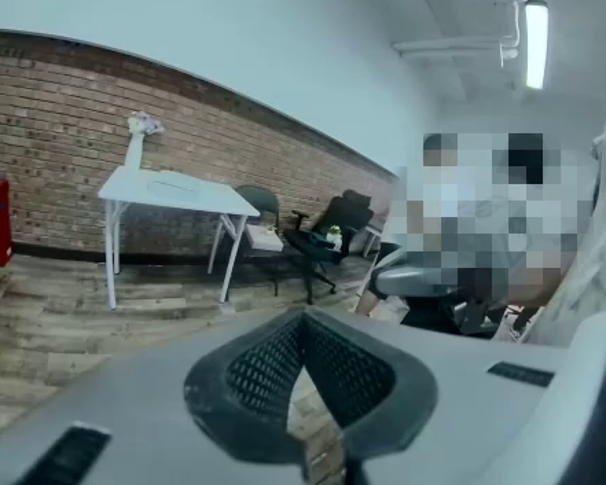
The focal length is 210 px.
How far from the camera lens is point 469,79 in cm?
215.7

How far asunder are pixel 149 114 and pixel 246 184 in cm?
96.8

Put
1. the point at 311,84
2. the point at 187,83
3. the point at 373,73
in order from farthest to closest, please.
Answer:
the point at 373,73, the point at 311,84, the point at 187,83

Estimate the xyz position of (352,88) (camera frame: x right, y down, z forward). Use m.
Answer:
(0.535, -1.601, 1.781)

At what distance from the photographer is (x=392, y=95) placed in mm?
2211

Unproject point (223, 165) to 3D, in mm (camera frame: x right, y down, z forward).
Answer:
(-658, -614, 1555)

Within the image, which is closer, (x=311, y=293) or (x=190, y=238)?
(x=190, y=238)

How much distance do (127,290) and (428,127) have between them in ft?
15.84

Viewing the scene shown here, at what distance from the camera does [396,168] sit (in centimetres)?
307.0

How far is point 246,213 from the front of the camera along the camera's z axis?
1.20 m

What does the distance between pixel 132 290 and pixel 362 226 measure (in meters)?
2.20

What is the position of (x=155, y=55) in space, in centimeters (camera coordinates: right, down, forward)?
(-90.0, -107.0, 76.9)

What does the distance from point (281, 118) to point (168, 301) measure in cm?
175.6

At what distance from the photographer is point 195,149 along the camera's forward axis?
1.35 metres

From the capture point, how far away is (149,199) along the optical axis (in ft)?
2.75

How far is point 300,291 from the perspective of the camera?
214.0 cm

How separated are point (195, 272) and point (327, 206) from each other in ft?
5.56

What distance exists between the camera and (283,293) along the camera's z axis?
2.02 meters

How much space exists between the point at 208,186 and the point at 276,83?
3.196ft

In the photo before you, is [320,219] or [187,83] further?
[320,219]

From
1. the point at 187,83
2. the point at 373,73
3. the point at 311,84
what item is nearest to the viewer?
the point at 187,83

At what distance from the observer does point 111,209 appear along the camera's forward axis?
33.04 inches

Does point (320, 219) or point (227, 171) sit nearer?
point (227, 171)
